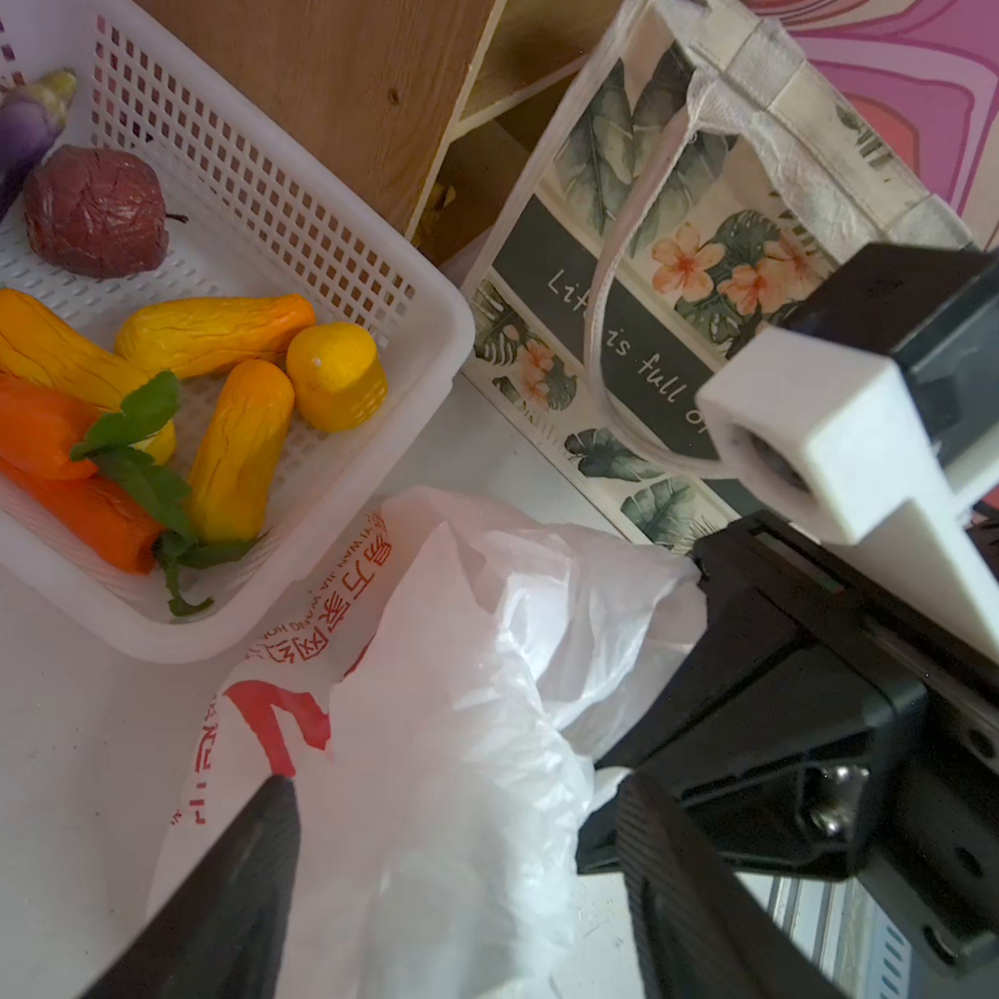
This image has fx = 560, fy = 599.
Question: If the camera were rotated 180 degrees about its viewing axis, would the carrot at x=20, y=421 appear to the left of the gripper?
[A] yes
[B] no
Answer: B

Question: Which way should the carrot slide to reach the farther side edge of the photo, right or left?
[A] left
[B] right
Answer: B

